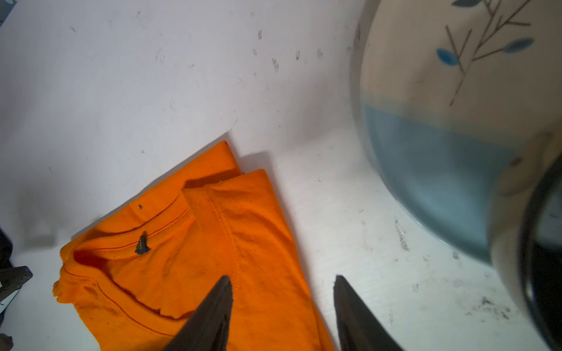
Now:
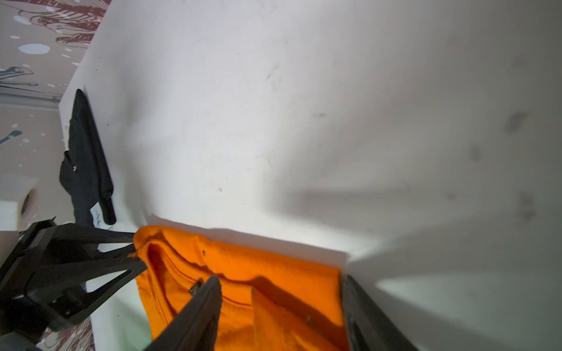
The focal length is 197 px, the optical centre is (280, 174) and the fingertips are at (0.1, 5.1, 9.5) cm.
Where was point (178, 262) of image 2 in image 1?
[117, 240]
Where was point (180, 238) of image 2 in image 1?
[115, 217]
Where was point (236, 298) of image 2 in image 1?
[175, 215]
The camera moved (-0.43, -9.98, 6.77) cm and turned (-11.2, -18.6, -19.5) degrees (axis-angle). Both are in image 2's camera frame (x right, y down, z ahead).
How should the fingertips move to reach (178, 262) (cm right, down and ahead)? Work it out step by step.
In image 1: (117, 240)
Lens distortion: small
With the camera's turn undone = (117, 240) rotated by (11.2, 18.6, 19.5) degrees = (202, 155)
Parallax in y = 155 − 262 = -107 px
Pixels from centre = 155 − 174 = -19 px
Depth = (focal length × move down − pixels from centre × move ahead) ÷ parallax = (197 × (-9.98) − (-19) × 6.77) ÷ (-107) = (-1966.06 − (-128.63)) ÷ (-107) = -1837.43 ÷ (-107) = 17.2 cm
Right of the camera ≈ -8.9 cm
Down from the camera ≈ 7.2 cm
From the fingertips = (right, down, depth) − fingertips = (-8.9, 7.2, 17.2) − (0.1, 5.1, 9.5) = (-9.0, 2.1, 7.7) cm
Between the fingers? no
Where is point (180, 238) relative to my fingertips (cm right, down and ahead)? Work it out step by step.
In image 1: (115, 217)
Lens distortion: small
With the camera's turn undone = (115, 217) rotated by (11.2, 18.6, 19.5) degrees = (204, 137)
Parallax in y = 137 − 238 = -101 px
Pixels from centre = 137 − 174 = -37 px
Depth = (focal length × move down − pixels from centre × move ahead) ÷ parallax = (197 × (-9.98) − (-37) × 6.77) ÷ (-101) = (-1966.06 − (-250.49)) ÷ (-101) = -1715.57 ÷ (-101) = 17.0 cm
Right of the camera ≈ -8.6 cm
Down from the camera ≈ 5.2 cm
From the fingertips = (right, down, depth) − fingertips = (-8.6, 5.2, 17.0) − (0.1, 5.1, 9.5) = (-8.7, 0.1, 7.5) cm
Between the fingers? no
